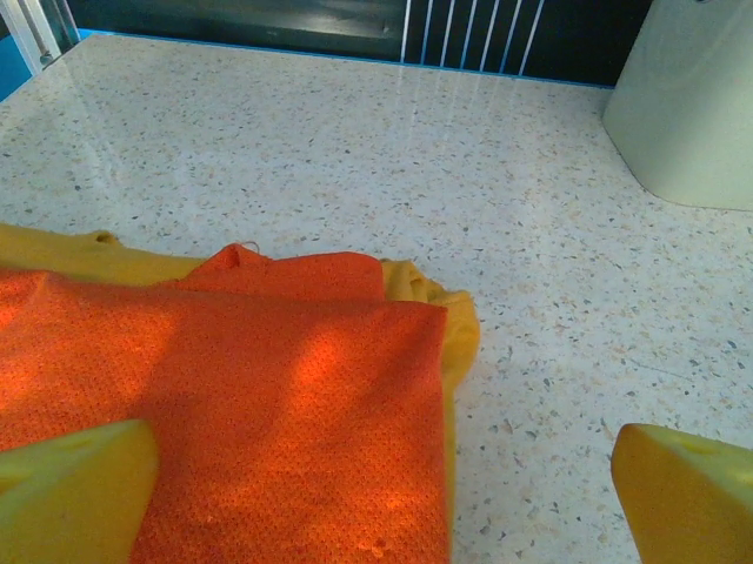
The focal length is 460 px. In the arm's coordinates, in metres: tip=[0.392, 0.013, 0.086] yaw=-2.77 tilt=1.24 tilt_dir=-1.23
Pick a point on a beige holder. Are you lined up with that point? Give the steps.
Beige holder: pixel (694, 106)
Spot straight below the gripper: (375, 481)
Offset right in the picture ≈ 0.175 m
Offset up in the picture ≈ 0.209 m
Picture right, in the arm's axes = (cos(yaw), sin(yaw)) = (cos(-2.77), sin(-2.77)) = (-0.932, -0.363)
Picture up, in the arm's axes = (-sin(yaw), cos(yaw)) = (0.363, -0.932)
Move = offset right * picture right + offset up * picture up = 0.175 * (-0.932, -0.363) + 0.209 * (0.363, -0.932) = (-0.087, -0.258) m
New position = tip + move = (0.392, 0.013) + (-0.087, -0.258) = (0.305, -0.245) m
Length of the move = sqrt((-0.087)^2 + (-0.258)^2) = 0.272 m
Lined up (within 0.02 m)? 0.272 >= 0.02, so no
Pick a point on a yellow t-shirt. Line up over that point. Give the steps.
Yellow t-shirt: pixel (461, 323)
Spot straight below the gripper: (375, 481)
Offset right in the picture ≈ 0.036 m
Offset up in the picture ≈ 0.077 m
Picture right, in the arm's axes = (cos(yaw), sin(yaw)) = (cos(-2.77), sin(-2.77)) = (-0.932, -0.363)
Picture up, in the arm's axes = (-sin(yaw), cos(yaw)) = (0.363, -0.932)
Move = offset right * picture right + offset up * picture up = 0.036 * (-0.932, -0.363) + 0.077 * (0.363, -0.932) = (-0.006, -0.085) m
New position = tip + move = (0.392, 0.013) + (-0.006, -0.085) = (0.386, -0.072) m
Length of the move = sqrt((-0.006)^2 + (-0.085)^2) = 0.085 m
Already lined up (within 0.02 m)? 0.085 >= 0.02, so no
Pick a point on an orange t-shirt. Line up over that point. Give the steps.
Orange t-shirt: pixel (237, 401)
Spot straight below the gripper: (375, 481)
Offset right in the picture ≈ -0.036 m
Offset up in the picture ≈ 0.020 m
Picture right, in the arm's axes = (cos(yaw), sin(yaw)) = (cos(-2.77), sin(-2.77)) = (-0.932, -0.363)
Picture up, in the arm's axes = (-sin(yaw), cos(yaw)) = (0.363, -0.932)
Move = offset right * picture right + offset up * picture up = -0.036 * (-0.932, -0.363) + 0.020 * (0.363, -0.932) = (0.041, -0.006) m
New position = tip + move = (0.392, 0.013) + (0.041, -0.006) = (0.433, 0.007) m
Length of the move = sqrt(0.041^2 + (-0.006)^2) = 0.041 m
Already lined up (within 0.02 m)? 0.041 >= 0.02, so no
